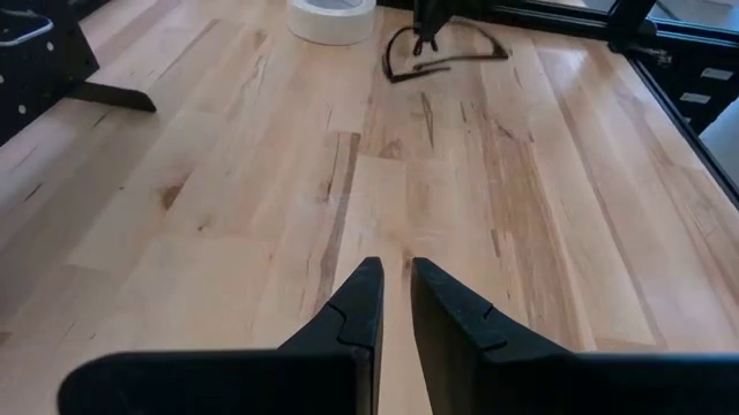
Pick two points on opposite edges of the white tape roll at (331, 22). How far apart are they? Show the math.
Physical size ≈ 10.8 cm
Opposite edges: (289, 22), (373, 22)
Apparent size = 373 - 289 = 84 px
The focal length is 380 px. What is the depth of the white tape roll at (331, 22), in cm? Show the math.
Distance from the camera = focal length * physical size / apparent size = 380 * 10.8 / 84 = 48.9 cm
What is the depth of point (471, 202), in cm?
31.9
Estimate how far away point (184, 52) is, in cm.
42.6
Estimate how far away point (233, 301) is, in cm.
23.7
